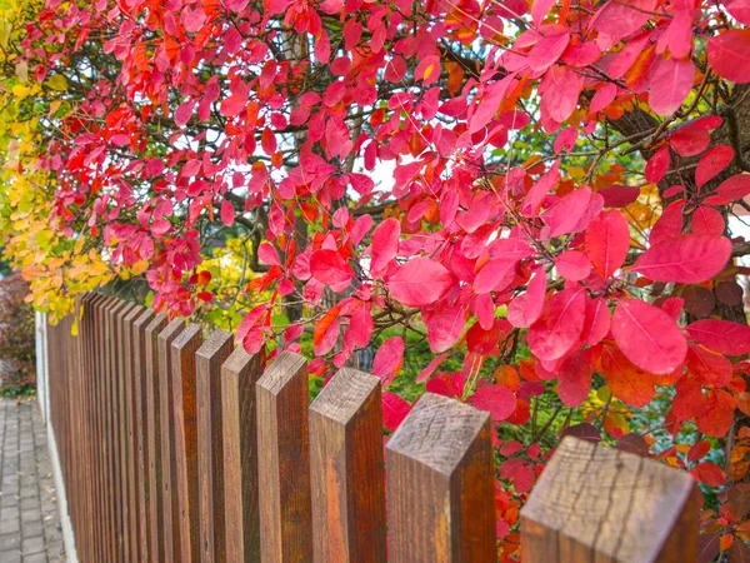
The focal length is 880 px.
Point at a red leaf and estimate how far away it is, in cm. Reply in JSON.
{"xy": [685, 259], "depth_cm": 58.0}
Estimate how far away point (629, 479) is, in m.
0.475
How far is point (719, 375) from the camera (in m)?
0.694
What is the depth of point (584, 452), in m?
0.494
